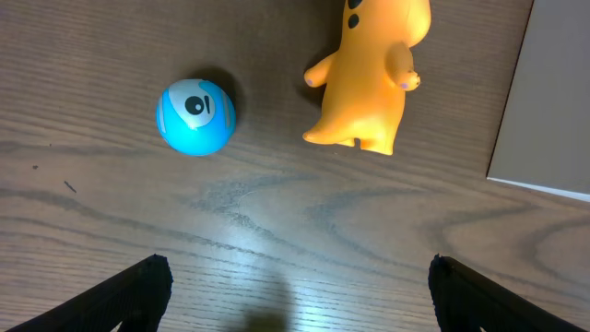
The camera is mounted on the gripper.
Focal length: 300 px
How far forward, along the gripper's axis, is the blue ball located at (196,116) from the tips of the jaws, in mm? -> Something like 131 millimetres.
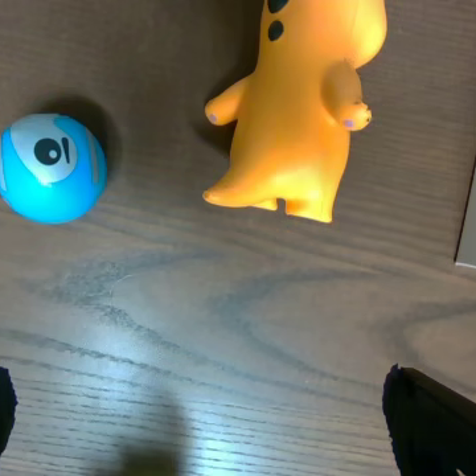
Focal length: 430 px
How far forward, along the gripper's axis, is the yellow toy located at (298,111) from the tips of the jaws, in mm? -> Something like 144 millimetres.
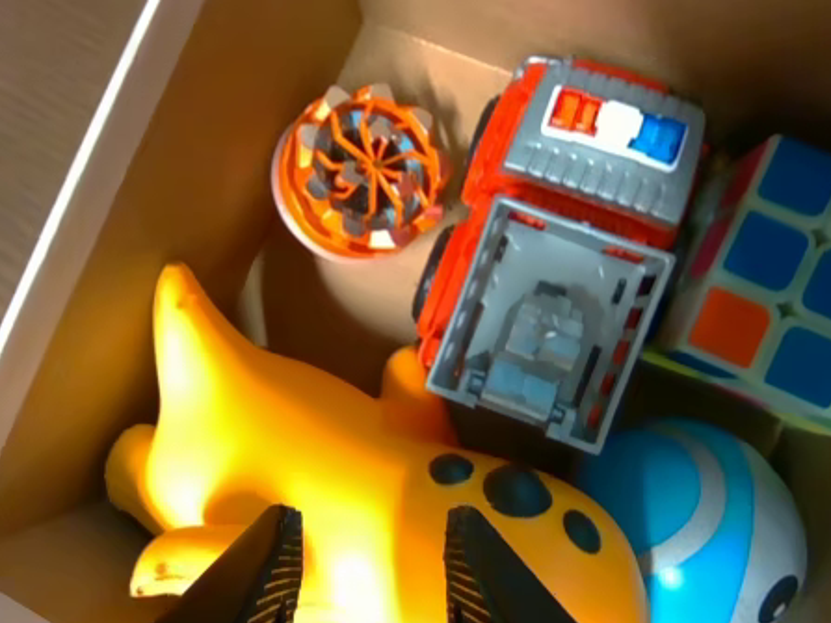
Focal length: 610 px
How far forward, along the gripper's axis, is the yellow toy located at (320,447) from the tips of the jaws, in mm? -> Something like 44 millimetres.
